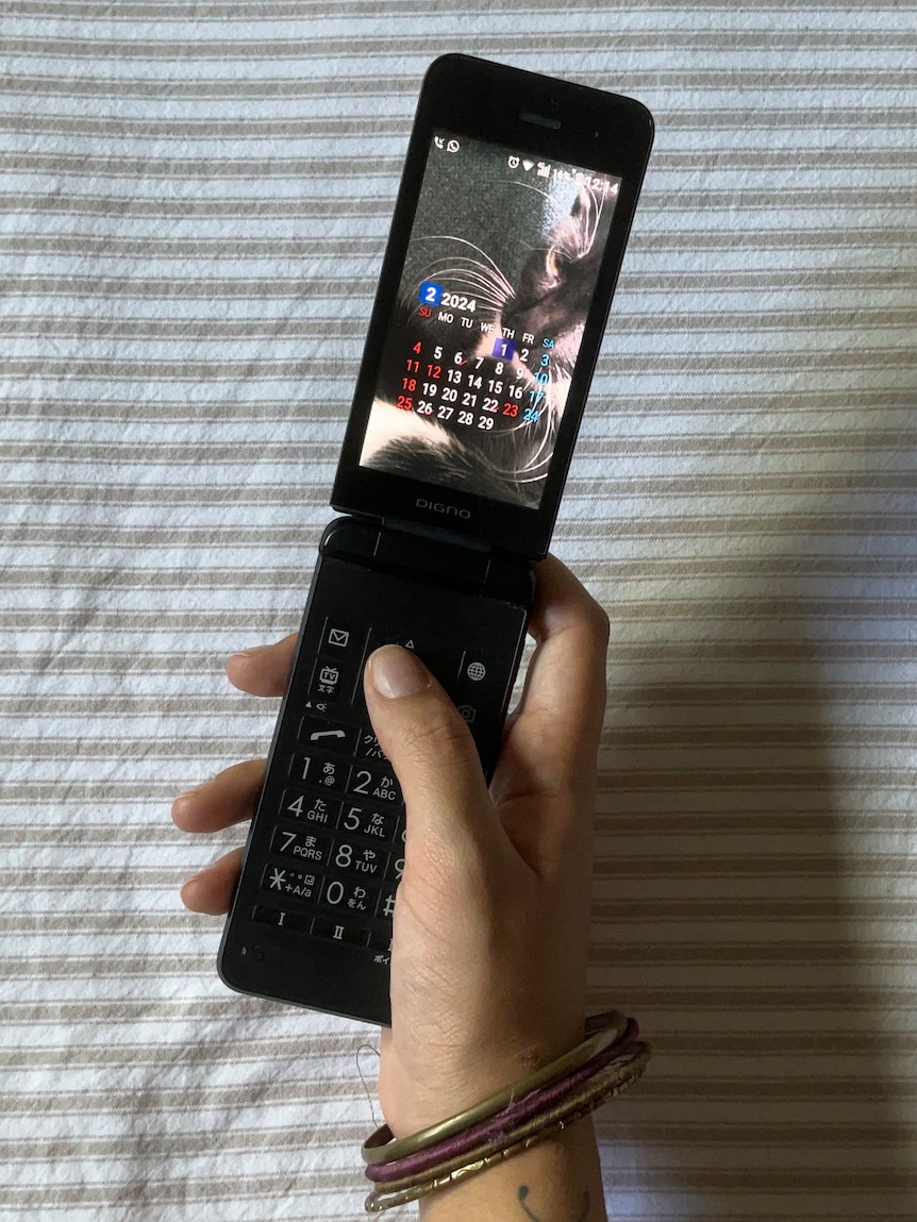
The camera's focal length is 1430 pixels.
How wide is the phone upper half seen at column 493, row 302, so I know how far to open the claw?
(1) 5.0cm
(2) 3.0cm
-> (1) 5.0cm
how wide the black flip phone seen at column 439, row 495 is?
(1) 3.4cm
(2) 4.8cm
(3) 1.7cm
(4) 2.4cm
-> (2) 4.8cm
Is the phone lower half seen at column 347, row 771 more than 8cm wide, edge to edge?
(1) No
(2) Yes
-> (1) No
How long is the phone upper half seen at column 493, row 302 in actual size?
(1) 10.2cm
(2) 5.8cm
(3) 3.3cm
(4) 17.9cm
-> (1) 10.2cm
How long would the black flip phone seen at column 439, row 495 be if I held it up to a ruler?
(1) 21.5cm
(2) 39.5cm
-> (1) 21.5cm
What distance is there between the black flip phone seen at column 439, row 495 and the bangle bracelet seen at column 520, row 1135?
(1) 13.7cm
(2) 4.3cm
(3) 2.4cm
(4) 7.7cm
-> (1) 13.7cm
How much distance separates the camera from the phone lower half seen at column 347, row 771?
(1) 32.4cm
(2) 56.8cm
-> (1) 32.4cm
